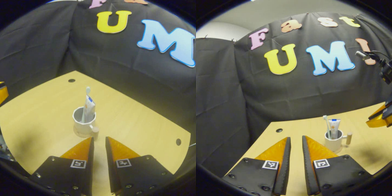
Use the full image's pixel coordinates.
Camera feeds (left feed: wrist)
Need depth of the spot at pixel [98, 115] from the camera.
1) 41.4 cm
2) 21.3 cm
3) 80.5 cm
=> 1
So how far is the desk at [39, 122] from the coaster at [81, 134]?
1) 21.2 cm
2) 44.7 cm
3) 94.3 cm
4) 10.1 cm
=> 1
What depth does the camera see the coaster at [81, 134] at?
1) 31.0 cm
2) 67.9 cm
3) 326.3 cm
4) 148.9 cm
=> 1
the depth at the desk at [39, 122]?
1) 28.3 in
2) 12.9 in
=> 2
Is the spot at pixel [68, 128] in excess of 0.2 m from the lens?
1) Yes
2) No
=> 1
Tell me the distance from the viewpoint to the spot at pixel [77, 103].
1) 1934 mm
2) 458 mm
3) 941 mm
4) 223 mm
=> 2
